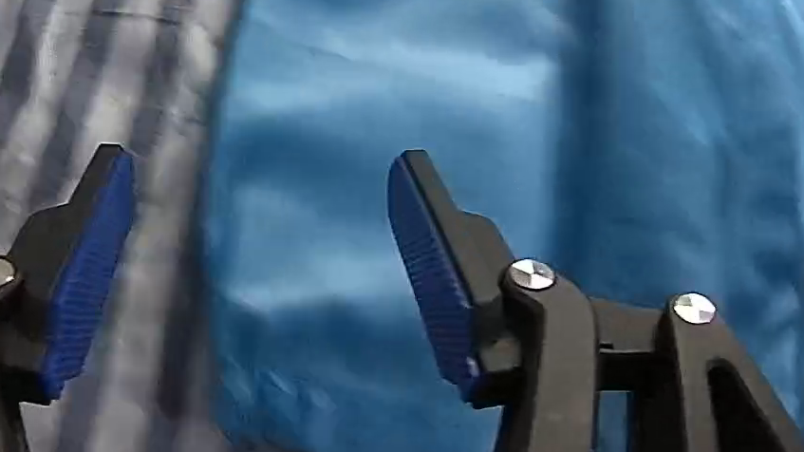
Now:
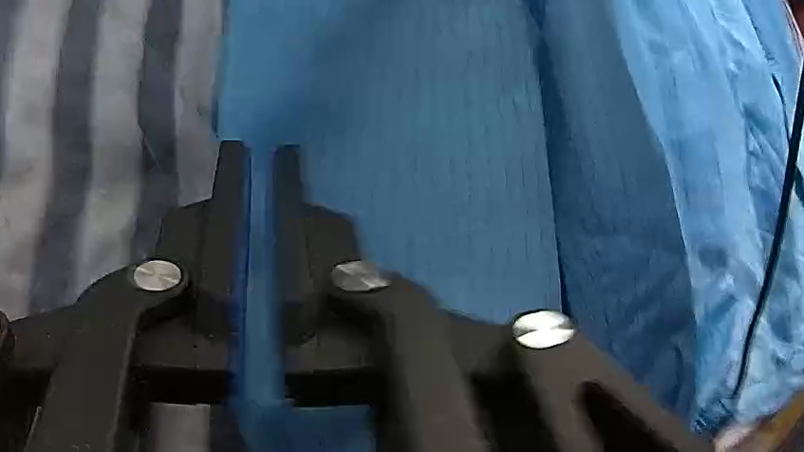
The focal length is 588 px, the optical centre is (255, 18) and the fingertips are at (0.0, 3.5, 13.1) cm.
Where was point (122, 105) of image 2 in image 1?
[142, 30]
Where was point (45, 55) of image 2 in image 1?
out of view
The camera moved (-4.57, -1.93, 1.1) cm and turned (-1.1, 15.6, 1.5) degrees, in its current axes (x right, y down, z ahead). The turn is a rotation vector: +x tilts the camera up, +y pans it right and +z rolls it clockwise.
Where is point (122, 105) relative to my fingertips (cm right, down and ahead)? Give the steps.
In image 1: (142, 30)
Lens distortion: small
Corrected for the turn = (142, 30) rotated by (1.1, -15.6, -1.5) degrees = (-38, 25)
Parallax in x = -38 − 122 = -160 px
Pixels from centre = -38 − 255 = -293 px
Depth = (focal length × move right − pixels from centre × move ahead) / parallax = (588 × (-4.57) − (-293) × 1.1) / (-160) = (-2687.16 − (-322.3)) / (-160) = -2364.86 / (-160) = 14.8 cm
Right of the camera = (x − centre x) × depth / focal length = (122 − 255) × 14.8 / 588 = -3.3 cm
Down from the camera = (y − centre y) × depth / focal length = (105 − 18) × 14.8 / 588 = 2.2 cm
Offset = (right, down, depth) − fingertips = (-3.3, 2.2, 14.8) − (0.0, 3.5, 13.1) = (-3.3, -1.3, 1.7) cm
Between the fingers? no
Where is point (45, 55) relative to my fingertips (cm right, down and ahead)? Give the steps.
In image 1: out of view, so can't triangulate
Depth ≈ 15.3 cm
Right of the camera ≈ -5.8 cm
Down from the camera ≈ 1.0 cm
Offset = (right, down, depth) − fingertips = (-5.8, 1.0, 15.3) − (0.0, 3.5, 13.1) = (-5.8, -2.5, 2.2) cm
Between the fingers? no
